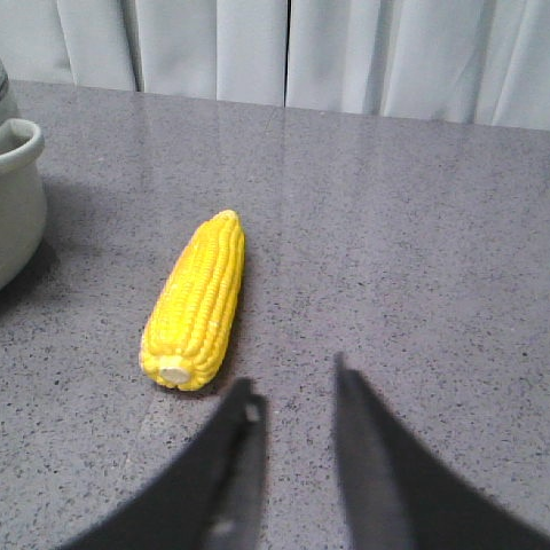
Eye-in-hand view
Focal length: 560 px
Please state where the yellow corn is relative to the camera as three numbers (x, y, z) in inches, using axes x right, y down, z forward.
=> -2.3, 1.7, 12.8
